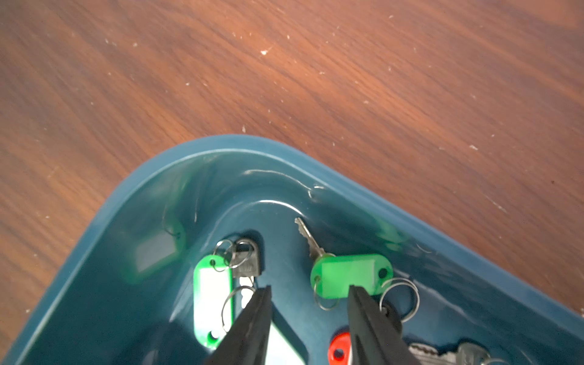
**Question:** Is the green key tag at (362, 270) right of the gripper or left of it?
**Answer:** Confirmed: right.

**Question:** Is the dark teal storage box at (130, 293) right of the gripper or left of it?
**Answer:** Confirmed: left.

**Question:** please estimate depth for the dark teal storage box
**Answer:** The camera is 9.2 cm from the dark teal storage box.

